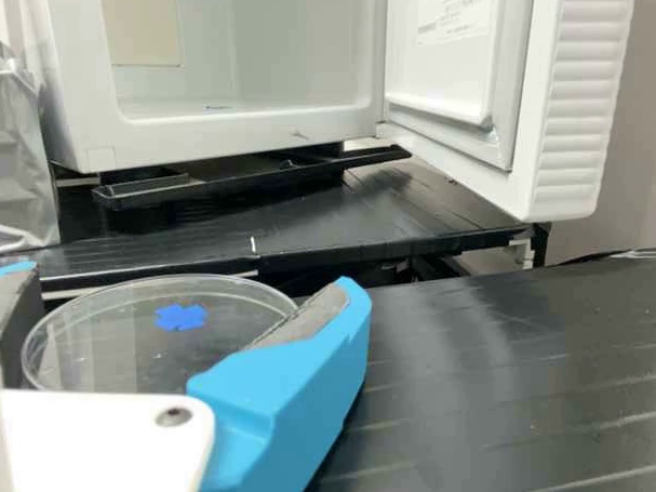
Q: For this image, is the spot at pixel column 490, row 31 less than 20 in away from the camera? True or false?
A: true
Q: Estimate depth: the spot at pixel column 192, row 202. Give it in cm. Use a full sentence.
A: From the lens, the spot at pixel column 192, row 202 is about 41.1 cm away.
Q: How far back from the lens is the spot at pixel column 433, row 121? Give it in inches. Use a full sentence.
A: The camera sees the spot at pixel column 433, row 121 at a depth of 14.1 in.
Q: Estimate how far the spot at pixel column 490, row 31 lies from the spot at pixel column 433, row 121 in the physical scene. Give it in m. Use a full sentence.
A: The straight-line distance between the spot at pixel column 433, row 121 and the spot at pixel column 490, row 31 is 0.106 m.
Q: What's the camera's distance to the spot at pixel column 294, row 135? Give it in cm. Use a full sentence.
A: The camera is separated from the spot at pixel column 294, row 135 by 45.6 cm.
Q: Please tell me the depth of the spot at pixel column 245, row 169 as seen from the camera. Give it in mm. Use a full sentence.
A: The range from the camera to the spot at pixel column 245, row 169 is 442 mm.
